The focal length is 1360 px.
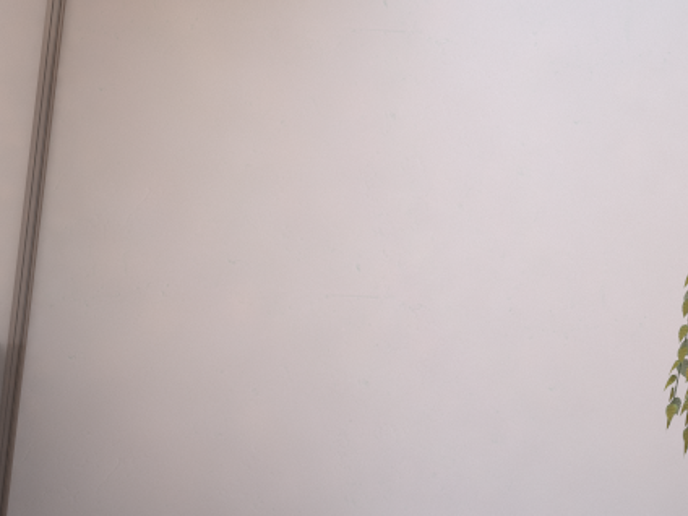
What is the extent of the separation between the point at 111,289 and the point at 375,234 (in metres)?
0.86

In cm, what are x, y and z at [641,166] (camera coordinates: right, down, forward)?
(94, -31, 443)

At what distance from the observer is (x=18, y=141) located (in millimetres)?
4825

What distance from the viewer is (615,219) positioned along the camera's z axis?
4.44 metres

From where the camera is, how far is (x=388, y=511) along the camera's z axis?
456 cm

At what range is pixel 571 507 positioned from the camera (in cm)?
439

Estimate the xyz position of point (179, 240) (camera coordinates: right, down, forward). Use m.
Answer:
(-0.50, -0.05, 4.83)

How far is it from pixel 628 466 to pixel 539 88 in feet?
4.20

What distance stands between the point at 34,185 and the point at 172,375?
0.76 metres

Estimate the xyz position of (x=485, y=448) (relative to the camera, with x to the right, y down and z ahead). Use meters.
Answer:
(0.45, 0.62, 4.49)

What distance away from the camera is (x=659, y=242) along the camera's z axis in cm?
439

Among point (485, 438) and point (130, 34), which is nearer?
point (485, 438)

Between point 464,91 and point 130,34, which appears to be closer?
point 464,91

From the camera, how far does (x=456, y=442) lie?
4.52 m

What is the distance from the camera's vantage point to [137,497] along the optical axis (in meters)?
4.79

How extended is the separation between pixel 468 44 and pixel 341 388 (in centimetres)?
119

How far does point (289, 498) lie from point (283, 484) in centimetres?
5

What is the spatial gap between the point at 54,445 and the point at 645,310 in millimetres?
1937

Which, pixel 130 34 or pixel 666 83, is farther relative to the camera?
pixel 130 34

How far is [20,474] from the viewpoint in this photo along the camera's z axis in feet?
16.1

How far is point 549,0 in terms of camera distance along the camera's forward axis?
4568mm
